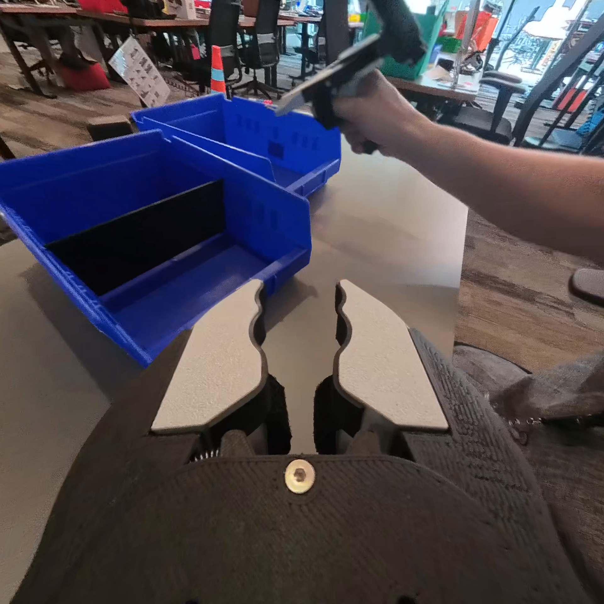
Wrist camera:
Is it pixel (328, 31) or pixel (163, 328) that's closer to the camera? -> pixel (163, 328)
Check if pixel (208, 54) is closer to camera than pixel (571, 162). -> no
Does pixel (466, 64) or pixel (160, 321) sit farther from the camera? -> pixel (466, 64)
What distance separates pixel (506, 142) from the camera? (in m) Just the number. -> 1.58
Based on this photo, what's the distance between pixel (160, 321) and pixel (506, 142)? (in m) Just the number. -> 2.19
